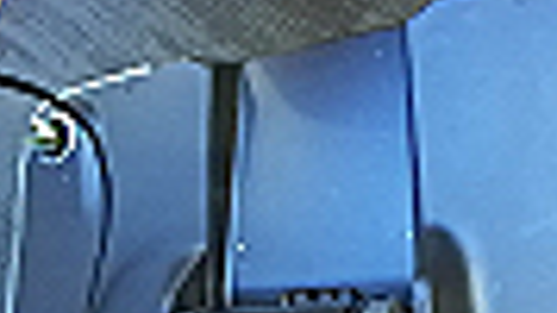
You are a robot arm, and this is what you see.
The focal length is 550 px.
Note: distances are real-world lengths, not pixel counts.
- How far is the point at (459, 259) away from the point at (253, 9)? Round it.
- 23 inches.
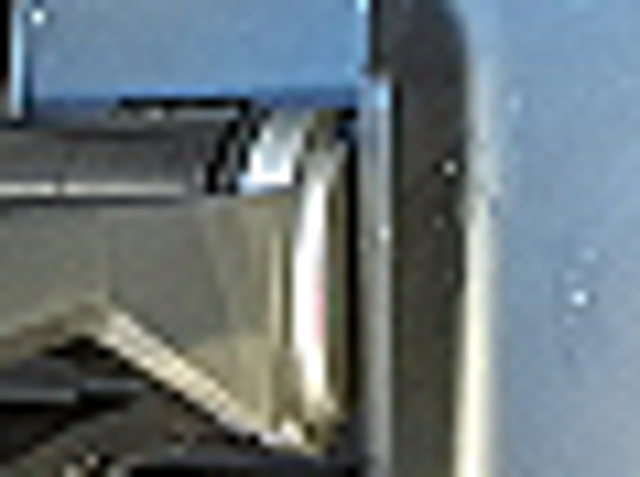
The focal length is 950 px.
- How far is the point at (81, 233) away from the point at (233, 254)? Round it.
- 3 inches.
